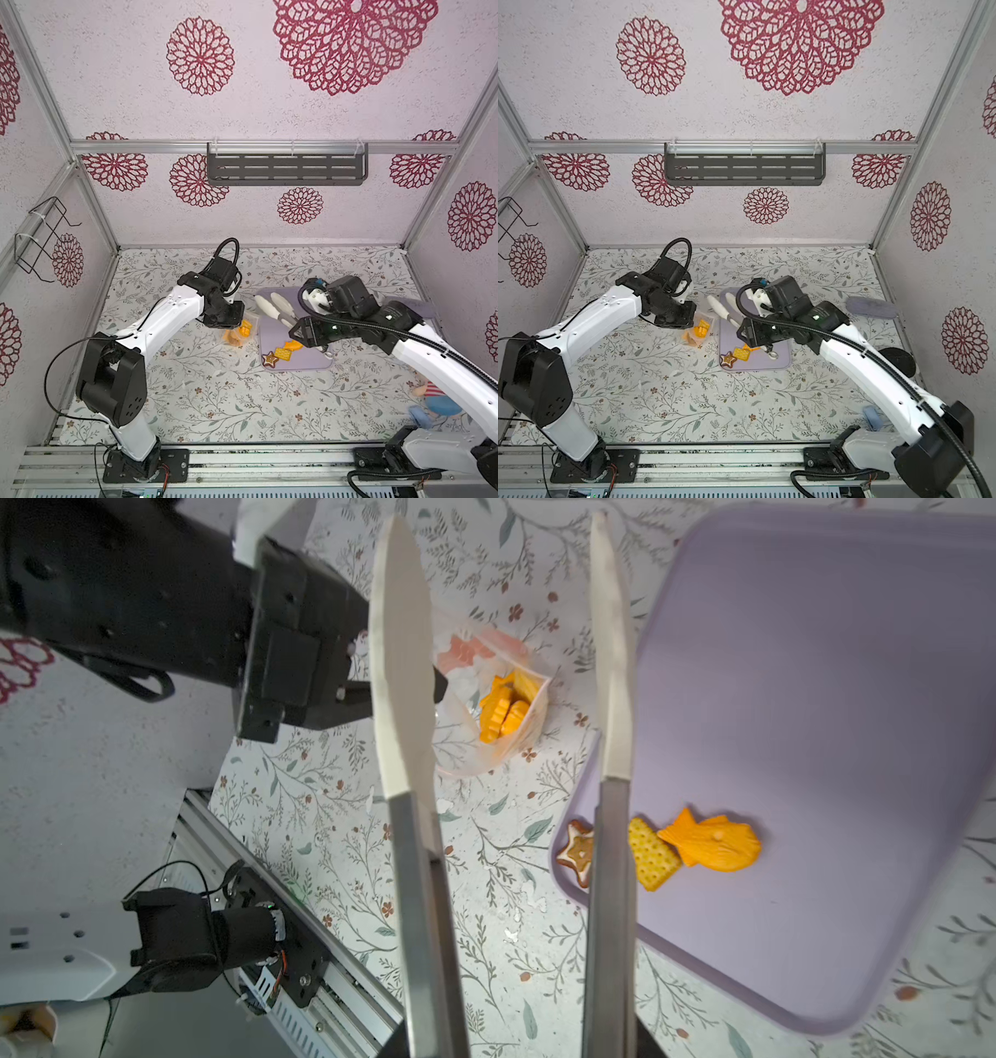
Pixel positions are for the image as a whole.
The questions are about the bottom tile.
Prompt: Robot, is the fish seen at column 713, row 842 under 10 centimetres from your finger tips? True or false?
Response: false

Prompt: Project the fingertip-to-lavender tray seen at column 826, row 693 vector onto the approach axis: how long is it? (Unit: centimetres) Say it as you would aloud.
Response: twenty centimetres

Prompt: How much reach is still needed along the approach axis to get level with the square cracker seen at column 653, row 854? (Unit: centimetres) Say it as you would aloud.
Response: seventeen centimetres

